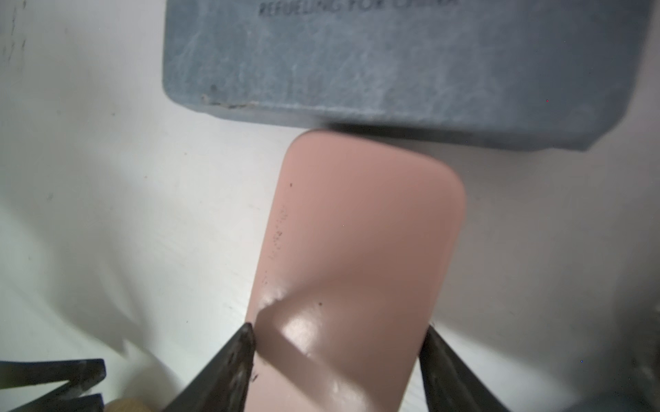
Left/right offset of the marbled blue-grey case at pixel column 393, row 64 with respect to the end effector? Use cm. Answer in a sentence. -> The horizontal offset in the image from the tool tip to the marbled blue-grey case at pixel column 393, row 64 is 1.9cm right.
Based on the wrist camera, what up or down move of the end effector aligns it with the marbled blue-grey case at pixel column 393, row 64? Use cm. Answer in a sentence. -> Seen from the wrist camera, the marbled blue-grey case at pixel column 393, row 64 sits off the gripper axis vertically, at 9.2cm up.
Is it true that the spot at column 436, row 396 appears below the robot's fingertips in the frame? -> Yes.
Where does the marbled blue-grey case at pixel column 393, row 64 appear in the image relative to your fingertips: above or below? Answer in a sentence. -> The marbled blue-grey case at pixel column 393, row 64 appears above the fingertips in the image.
